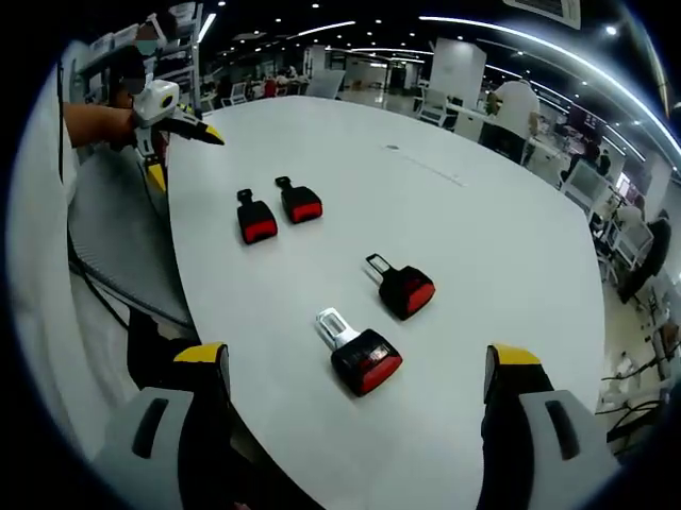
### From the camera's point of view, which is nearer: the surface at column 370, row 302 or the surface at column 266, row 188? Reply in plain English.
That's the surface at column 370, row 302.

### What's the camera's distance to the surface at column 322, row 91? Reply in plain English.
Its depth is about 1.516 m.

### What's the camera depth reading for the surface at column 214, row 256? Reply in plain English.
Close to 0.287 m.

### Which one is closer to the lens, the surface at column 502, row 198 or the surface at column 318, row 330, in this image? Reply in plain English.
Pretty sure it's the surface at column 318, row 330.

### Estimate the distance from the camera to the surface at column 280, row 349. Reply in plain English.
Close to 0.210 m.

